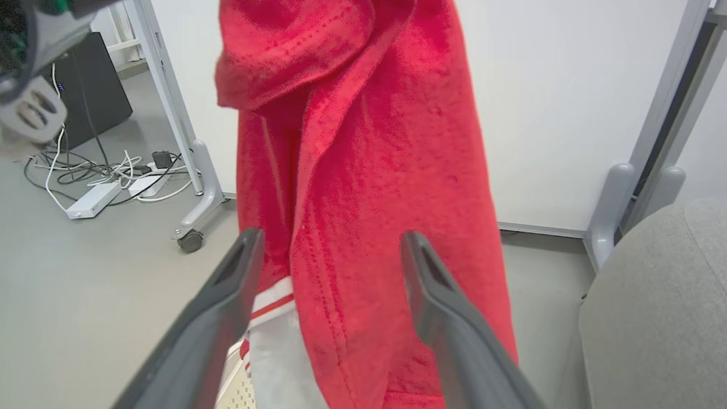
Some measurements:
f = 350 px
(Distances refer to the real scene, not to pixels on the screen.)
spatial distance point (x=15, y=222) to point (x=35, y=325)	61.1 centimetres
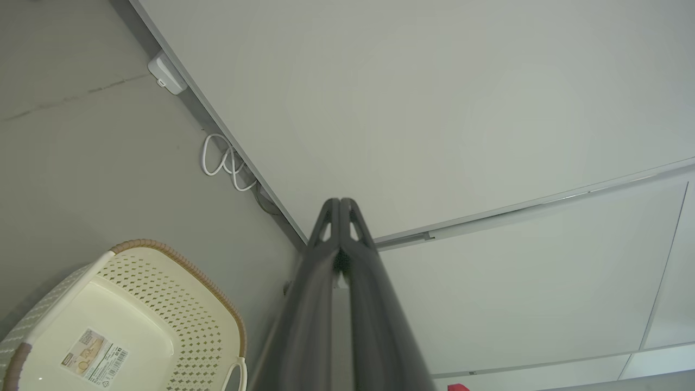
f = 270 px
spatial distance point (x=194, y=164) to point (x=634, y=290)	162.0 centimetres
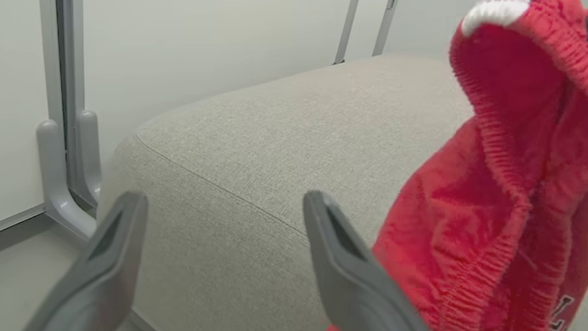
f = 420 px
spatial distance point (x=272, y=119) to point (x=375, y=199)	17.7 centimetres
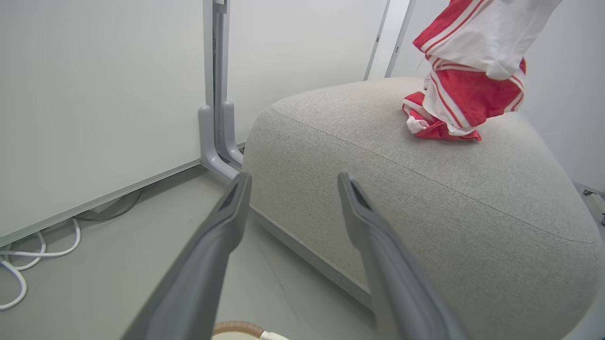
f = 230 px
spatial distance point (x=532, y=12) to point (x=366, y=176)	27.3 centimetres
